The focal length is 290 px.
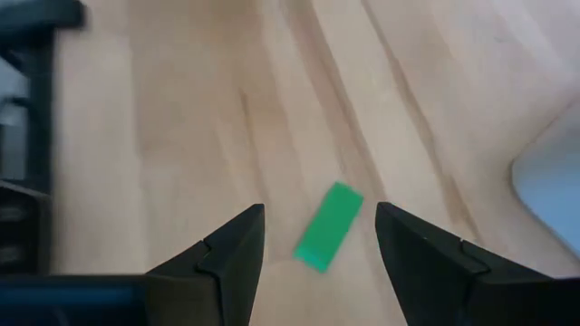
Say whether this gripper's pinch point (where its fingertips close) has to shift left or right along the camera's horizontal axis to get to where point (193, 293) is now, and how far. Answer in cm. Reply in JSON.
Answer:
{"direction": "left", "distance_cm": 2.6}

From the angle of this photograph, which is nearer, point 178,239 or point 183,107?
point 178,239

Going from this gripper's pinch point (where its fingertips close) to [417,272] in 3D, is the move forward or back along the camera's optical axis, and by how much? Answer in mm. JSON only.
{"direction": "back", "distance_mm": 33}

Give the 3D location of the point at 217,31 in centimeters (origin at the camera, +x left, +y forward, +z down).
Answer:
(5.5, 21.7, -9.9)

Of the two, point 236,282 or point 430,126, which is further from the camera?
point 430,126

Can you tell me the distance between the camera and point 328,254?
159 mm

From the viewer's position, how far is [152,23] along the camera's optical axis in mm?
215

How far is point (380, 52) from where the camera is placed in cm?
22.2

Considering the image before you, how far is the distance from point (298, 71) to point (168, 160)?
10.7 cm

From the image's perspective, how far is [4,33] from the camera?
0.193 metres

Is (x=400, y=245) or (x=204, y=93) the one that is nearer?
(x=400, y=245)

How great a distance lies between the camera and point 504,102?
21.4 cm

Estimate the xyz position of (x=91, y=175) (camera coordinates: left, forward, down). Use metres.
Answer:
(0.117, 0.170, 0.007)

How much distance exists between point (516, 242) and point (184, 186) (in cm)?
20.2

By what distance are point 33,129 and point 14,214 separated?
7.5cm

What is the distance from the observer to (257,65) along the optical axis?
8.19 inches

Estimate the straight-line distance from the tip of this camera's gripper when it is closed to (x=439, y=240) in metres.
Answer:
0.045

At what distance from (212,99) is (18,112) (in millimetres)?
117

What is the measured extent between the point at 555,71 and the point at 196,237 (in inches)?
11.59

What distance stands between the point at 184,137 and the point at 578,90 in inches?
11.61

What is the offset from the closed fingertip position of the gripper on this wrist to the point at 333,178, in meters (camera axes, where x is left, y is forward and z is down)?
(-0.015, 0.072, -0.009)

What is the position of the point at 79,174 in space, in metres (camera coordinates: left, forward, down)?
(0.124, 0.169, 0.006)

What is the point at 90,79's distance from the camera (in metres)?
0.193

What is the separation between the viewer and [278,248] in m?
0.163

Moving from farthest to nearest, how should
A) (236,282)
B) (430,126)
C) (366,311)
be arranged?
(430,126)
(366,311)
(236,282)

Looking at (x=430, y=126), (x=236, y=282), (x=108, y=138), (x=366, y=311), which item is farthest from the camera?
(x=430, y=126)

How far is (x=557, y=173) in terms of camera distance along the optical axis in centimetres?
16.6
